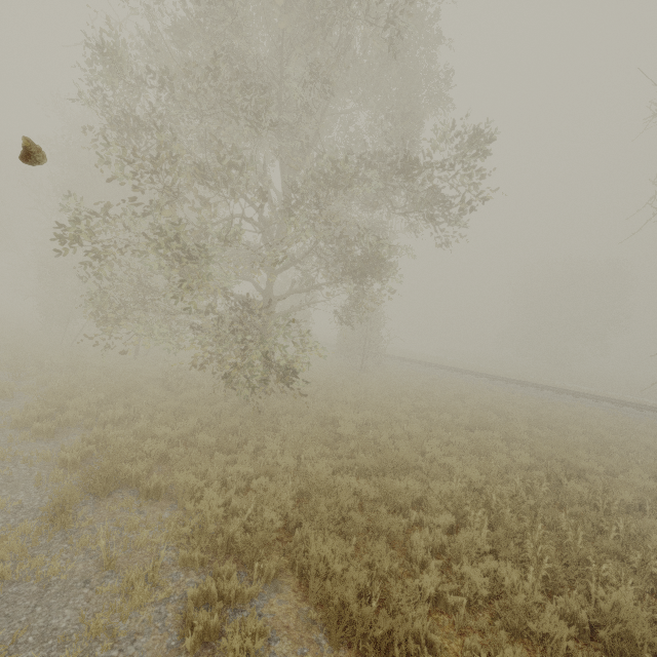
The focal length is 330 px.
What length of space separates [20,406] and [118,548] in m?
7.43

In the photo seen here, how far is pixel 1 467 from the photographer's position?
245 inches

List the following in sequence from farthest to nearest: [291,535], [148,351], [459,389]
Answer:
[459,389]
[148,351]
[291,535]

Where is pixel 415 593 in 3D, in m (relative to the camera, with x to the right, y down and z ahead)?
(1.19, 3.64, 4.51)

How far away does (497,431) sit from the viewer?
11469 mm

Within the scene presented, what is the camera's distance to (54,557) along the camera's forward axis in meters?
4.37

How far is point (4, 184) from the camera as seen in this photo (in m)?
33.7

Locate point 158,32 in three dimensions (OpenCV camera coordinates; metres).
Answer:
(-4.90, -8.54, 9.47)

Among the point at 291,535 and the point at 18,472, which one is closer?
the point at 291,535

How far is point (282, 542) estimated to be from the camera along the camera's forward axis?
549 cm

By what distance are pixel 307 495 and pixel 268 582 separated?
2.22 metres

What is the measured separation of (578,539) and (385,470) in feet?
12.4

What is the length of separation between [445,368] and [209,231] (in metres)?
22.3

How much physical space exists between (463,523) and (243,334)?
6.84 meters

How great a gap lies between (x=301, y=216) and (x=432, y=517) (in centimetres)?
738

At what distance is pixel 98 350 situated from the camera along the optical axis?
17969 mm

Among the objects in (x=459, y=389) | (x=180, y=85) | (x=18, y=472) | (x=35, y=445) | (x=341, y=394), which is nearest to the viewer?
(x=18, y=472)

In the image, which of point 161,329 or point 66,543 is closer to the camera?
point 66,543

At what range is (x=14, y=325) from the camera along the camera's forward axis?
72.2ft

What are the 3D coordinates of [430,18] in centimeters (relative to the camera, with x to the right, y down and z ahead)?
(347, -1053, 1117)

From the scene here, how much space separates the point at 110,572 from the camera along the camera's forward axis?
4258mm

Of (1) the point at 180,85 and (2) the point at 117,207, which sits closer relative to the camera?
(1) the point at 180,85

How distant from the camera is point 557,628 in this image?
386 centimetres
